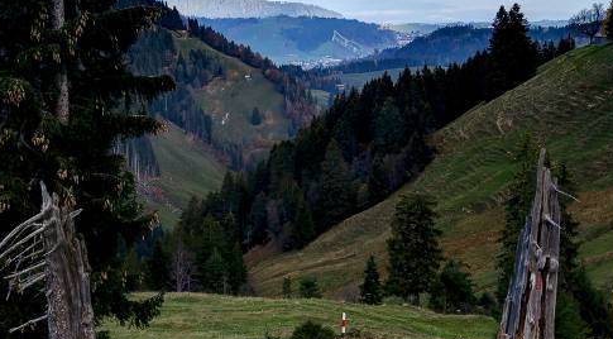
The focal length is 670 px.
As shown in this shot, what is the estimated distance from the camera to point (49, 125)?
43.6 feet

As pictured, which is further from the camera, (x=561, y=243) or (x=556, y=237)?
(x=561, y=243)

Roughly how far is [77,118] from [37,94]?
0.90 metres

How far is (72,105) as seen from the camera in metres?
14.5

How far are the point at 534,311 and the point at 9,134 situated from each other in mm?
10657

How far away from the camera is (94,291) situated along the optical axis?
14.1 metres

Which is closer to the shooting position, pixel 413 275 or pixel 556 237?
pixel 556 237

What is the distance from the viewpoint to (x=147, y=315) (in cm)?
1506

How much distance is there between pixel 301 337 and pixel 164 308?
68.9 feet

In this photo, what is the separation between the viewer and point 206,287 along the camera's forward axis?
235ft

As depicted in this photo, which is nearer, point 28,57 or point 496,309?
point 28,57

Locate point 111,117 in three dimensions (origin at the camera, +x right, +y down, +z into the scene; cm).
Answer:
(-411, -110, 1435)

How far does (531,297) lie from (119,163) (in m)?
9.12

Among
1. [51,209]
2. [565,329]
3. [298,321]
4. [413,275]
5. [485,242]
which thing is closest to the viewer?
[51,209]

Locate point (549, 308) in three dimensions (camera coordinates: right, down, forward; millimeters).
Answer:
(4919, 2807, 13401)

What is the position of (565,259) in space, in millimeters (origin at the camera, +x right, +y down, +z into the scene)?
(16241, 5672, 41490)

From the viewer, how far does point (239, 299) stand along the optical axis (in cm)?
4791

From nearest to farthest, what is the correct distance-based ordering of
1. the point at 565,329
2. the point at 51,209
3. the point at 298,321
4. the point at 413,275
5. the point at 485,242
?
1. the point at 51,209
2. the point at 565,329
3. the point at 298,321
4. the point at 413,275
5. the point at 485,242

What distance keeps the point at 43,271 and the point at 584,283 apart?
35.2 metres

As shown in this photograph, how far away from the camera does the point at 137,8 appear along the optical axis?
14.3 m

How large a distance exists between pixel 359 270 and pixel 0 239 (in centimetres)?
6671

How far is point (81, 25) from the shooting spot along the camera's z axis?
44.5 feet

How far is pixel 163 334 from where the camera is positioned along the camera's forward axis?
34266 mm
